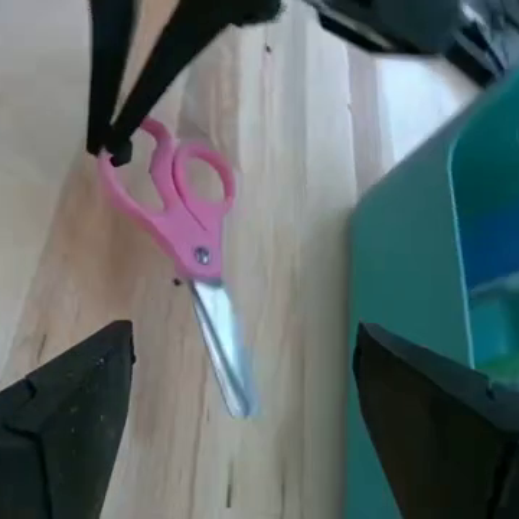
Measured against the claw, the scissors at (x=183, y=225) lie left.
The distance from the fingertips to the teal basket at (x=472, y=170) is 24.6 centimetres.
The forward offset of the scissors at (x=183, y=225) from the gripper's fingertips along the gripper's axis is 7.0 centimetres.
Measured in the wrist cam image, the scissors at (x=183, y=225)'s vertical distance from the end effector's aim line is 0.8 centimetres up.
